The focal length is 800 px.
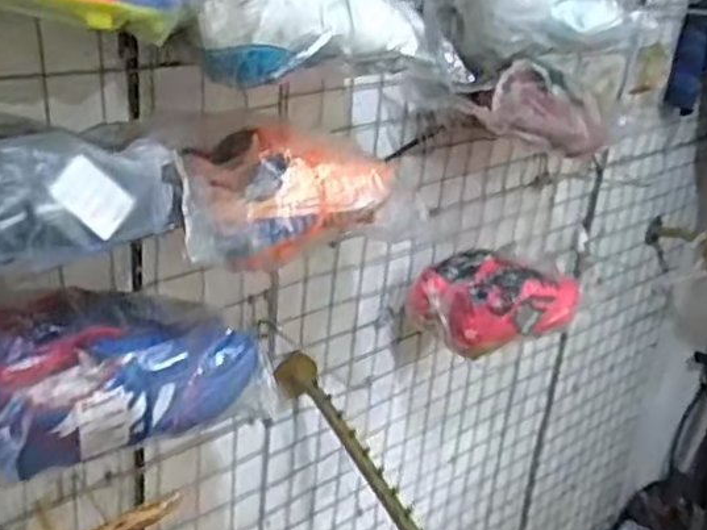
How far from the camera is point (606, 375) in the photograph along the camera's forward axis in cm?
184.2

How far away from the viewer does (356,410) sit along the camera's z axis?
1212 millimetres

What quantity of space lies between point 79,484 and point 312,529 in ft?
1.551

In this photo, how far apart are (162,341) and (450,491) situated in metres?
0.995

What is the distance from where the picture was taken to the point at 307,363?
105.3 centimetres

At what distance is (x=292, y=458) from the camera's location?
45.78 inches

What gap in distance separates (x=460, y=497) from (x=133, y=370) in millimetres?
1074

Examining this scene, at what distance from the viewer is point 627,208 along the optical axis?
63.76 inches

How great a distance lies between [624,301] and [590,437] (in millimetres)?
339

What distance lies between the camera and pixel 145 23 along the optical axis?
1.780ft

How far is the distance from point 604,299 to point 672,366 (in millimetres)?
473

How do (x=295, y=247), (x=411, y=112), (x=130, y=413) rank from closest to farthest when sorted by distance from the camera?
(x=130, y=413)
(x=295, y=247)
(x=411, y=112)

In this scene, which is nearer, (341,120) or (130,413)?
(130,413)

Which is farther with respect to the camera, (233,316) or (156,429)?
(233,316)

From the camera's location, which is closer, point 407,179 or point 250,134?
point 250,134

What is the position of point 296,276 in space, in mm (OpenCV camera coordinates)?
(-74, 15, 1033)

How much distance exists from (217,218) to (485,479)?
1162 millimetres

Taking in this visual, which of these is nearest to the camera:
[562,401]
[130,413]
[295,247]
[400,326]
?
[130,413]

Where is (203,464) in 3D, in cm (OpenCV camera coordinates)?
(-19.5, 25.8, 104.2)

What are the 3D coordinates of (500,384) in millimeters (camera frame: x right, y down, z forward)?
(279, 226, 1546)

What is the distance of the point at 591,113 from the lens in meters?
1.076

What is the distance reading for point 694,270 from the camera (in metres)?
1.827

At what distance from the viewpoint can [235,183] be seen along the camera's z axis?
714 mm
